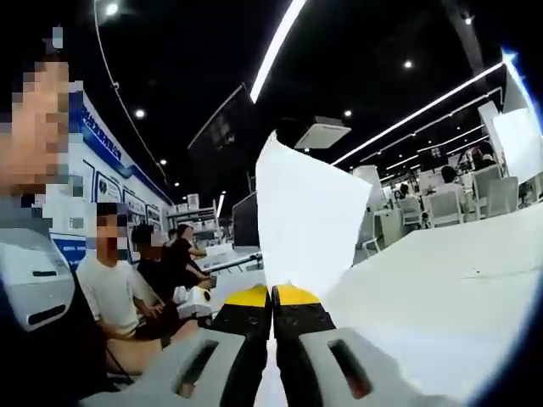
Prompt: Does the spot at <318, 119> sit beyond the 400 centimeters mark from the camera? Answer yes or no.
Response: no

